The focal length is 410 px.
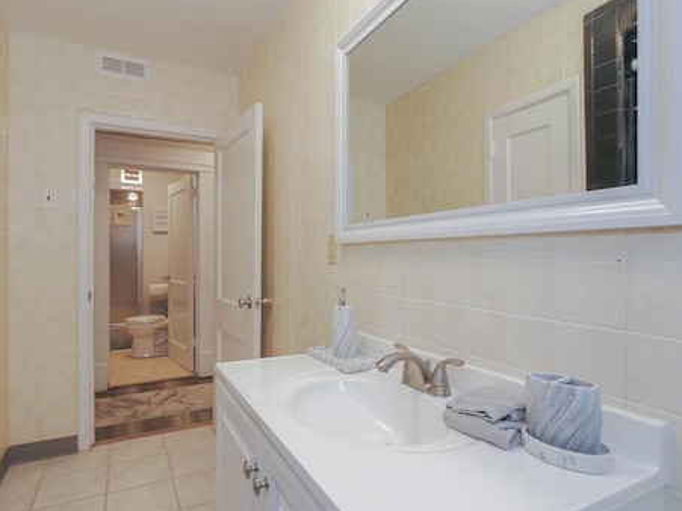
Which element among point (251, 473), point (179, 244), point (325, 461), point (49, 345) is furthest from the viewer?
point (179, 244)

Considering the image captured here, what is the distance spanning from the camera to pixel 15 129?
7.57 ft

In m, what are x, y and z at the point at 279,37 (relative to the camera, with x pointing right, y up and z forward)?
(-0.33, 1.17, 2.20)

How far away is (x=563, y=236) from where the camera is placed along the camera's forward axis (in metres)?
0.80

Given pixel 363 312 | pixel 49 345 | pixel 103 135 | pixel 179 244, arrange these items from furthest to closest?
1. pixel 179 244
2. pixel 103 135
3. pixel 49 345
4. pixel 363 312

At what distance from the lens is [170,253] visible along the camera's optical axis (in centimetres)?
469

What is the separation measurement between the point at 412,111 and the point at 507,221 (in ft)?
1.75

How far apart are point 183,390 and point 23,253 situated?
1.72 meters

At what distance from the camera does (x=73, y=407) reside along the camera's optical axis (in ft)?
8.03

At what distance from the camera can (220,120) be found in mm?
2866

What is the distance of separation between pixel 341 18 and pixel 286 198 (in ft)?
2.79

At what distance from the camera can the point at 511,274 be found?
902 millimetres

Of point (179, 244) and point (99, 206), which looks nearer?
point (99, 206)

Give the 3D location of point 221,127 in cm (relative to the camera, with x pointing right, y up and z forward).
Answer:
(-84, 90, 287)

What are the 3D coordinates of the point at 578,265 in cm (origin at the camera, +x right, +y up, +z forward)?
(44, -2, 77)

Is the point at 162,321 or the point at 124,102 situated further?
the point at 162,321

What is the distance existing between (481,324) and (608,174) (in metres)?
0.41

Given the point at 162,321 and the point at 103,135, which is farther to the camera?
the point at 162,321

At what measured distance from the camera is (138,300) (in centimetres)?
563

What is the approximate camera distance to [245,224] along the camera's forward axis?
226 centimetres

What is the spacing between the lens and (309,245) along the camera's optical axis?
6.07 ft

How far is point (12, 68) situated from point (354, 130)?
2.15 m

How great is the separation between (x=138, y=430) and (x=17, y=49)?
2410mm
